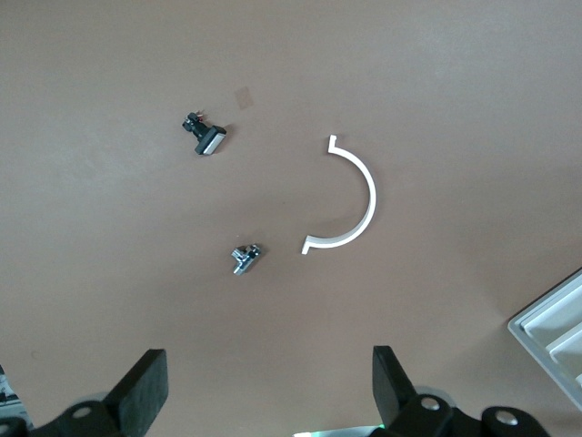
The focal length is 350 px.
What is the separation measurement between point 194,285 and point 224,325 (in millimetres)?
94

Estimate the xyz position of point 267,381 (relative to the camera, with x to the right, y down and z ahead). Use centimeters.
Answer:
(-5.0, 30.6, 67.8)

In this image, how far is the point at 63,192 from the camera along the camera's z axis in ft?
2.056

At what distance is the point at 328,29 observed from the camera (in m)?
0.504

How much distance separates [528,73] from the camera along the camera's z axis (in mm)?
486

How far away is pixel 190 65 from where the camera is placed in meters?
0.541

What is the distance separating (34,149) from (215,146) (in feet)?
1.102

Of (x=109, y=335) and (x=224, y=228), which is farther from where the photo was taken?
(x=109, y=335)

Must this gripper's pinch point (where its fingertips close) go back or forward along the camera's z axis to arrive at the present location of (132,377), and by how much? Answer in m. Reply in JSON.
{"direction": "back", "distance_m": 0.040}

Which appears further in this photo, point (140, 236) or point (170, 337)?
point (170, 337)

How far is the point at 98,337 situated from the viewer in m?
0.702

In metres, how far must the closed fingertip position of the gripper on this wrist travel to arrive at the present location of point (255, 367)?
0.556

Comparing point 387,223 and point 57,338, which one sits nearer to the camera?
point 387,223

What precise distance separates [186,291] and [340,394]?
13.70 inches

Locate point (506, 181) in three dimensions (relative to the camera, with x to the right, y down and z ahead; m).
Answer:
(0.321, -0.062, 0.527)

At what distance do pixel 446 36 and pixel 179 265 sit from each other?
557 millimetres

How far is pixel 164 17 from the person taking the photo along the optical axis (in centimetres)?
52.8

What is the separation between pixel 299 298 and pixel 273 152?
0.839ft

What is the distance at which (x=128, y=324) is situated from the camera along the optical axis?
0.685 metres

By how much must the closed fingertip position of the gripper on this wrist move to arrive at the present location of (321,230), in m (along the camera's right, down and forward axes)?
(0.056, -0.049, 0.420)

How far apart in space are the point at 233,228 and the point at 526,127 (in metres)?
0.475

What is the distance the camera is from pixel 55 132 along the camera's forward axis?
59.8 cm

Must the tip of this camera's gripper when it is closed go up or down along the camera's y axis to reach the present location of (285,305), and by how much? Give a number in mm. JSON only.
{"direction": "down", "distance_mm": 86}

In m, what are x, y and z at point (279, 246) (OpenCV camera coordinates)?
(-0.024, 0.040, 0.601)

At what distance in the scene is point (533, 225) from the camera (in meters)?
0.538

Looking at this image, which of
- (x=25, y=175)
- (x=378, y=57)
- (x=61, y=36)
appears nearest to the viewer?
(x=378, y=57)

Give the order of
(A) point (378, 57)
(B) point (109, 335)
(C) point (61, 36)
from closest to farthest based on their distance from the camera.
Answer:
(A) point (378, 57), (C) point (61, 36), (B) point (109, 335)
